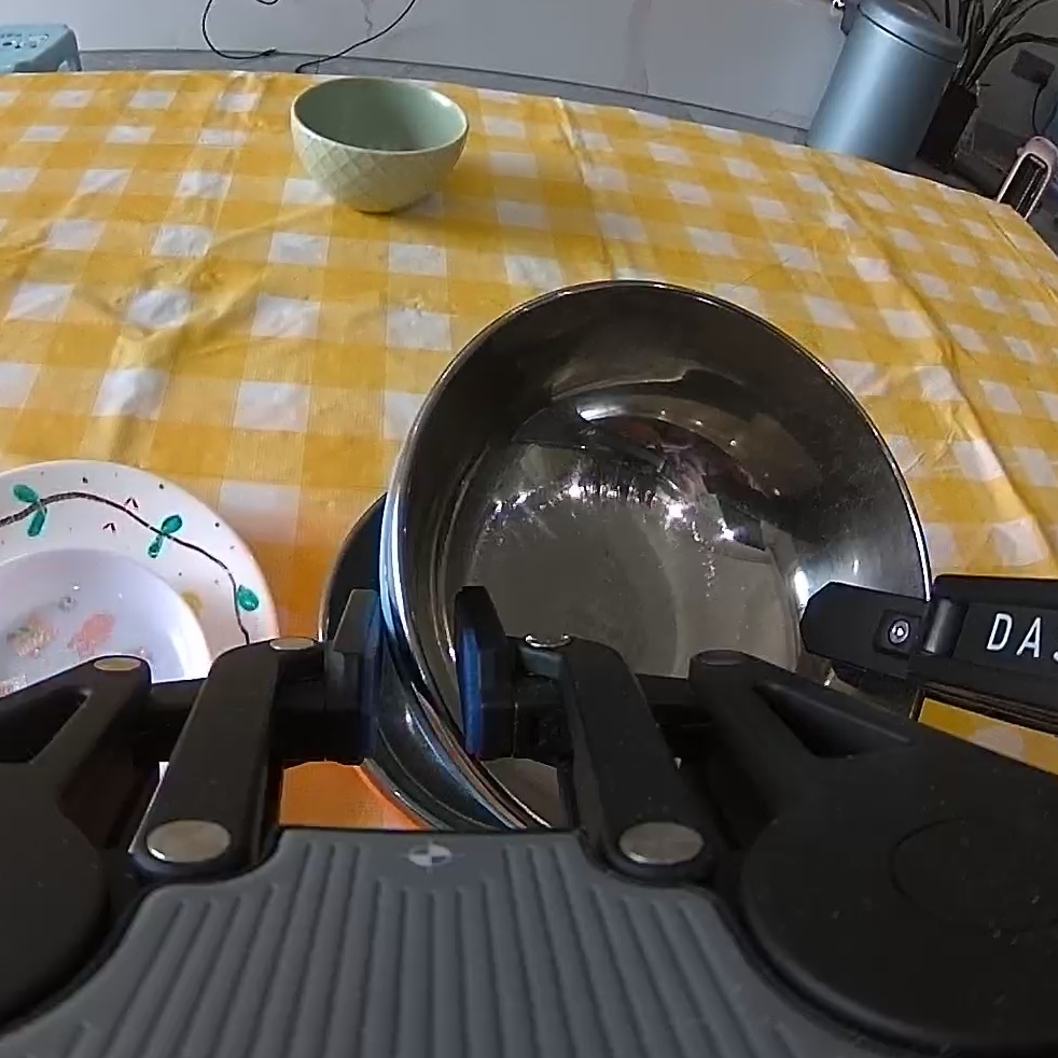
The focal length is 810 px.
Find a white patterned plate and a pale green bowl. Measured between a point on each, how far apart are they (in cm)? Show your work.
White patterned plate: at (55, 502), depth ~ 25.4 cm
Pale green bowl: at (372, 166), depth ~ 37.5 cm
Gap in the image plane ~ 18.1 cm
Depth gap = 37.5 - 25.4 = 12.1 cm
Total distance = sqrt(gap in the image plane**2 + depth gap**2) = sqrt(18.1**2 + 12.1**2) = 21.8 cm
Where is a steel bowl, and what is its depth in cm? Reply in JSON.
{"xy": [648, 472], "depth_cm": 18.3}
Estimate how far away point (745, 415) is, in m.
0.176
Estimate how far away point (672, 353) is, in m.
0.173
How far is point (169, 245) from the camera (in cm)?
38.2
